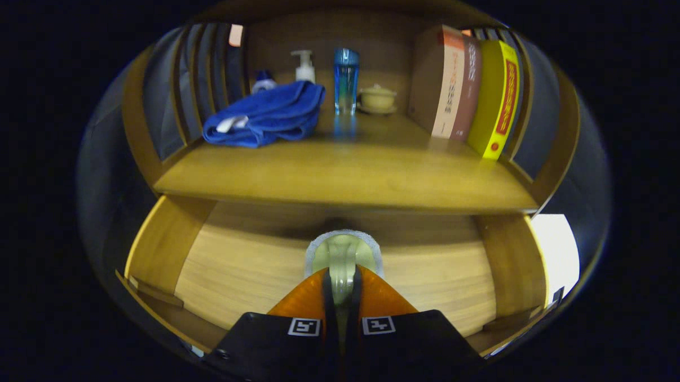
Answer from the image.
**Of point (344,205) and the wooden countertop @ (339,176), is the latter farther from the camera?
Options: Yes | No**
Yes

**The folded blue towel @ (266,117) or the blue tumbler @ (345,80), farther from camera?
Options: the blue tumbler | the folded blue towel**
the blue tumbler

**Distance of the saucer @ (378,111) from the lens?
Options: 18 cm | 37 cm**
37 cm

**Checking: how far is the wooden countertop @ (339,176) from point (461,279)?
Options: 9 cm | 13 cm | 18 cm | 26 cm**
26 cm

